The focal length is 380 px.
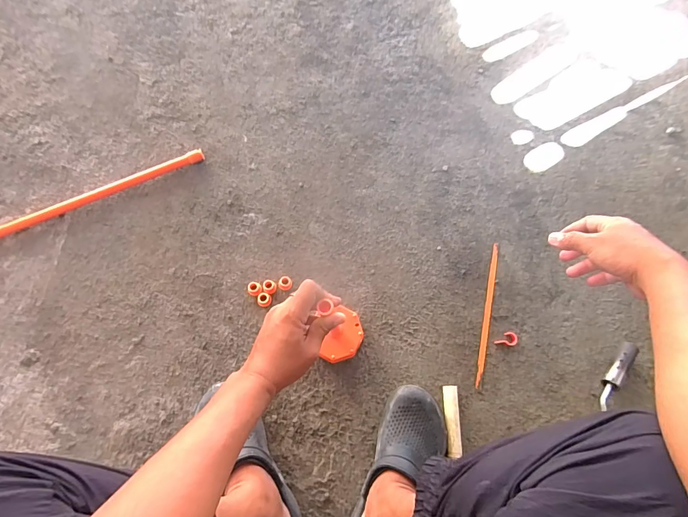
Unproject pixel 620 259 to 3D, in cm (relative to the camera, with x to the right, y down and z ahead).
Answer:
(28.9, 0.1, 39.7)

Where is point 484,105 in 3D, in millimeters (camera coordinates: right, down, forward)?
(343, -374, 927)

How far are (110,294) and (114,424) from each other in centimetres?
24.4

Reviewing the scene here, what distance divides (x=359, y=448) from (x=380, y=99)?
0.772 m

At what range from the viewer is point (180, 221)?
81.1 centimetres

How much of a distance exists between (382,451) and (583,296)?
518 millimetres

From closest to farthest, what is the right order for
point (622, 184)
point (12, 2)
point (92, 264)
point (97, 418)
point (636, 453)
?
point (636, 453)
point (97, 418)
point (92, 264)
point (622, 184)
point (12, 2)

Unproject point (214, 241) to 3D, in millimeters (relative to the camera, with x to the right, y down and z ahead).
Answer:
(-273, -35, 801)

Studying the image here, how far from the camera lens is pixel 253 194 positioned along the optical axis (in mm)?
837

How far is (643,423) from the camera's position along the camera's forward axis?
296 millimetres

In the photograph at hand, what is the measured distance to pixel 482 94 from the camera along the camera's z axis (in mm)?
934

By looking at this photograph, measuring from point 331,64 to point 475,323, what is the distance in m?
0.709

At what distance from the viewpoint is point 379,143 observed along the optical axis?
89.3 centimetres

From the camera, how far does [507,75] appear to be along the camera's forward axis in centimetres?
94.6

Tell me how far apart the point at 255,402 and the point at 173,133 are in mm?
714

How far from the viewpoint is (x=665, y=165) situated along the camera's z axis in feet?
2.912

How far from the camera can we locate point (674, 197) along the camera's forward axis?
0.868 m

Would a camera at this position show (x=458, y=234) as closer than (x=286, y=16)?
Yes

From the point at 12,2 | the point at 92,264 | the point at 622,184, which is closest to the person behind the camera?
the point at 92,264

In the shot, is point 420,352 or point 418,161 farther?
point 418,161

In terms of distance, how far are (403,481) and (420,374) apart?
0.648 ft

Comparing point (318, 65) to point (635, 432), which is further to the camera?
point (318, 65)

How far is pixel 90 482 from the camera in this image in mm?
342
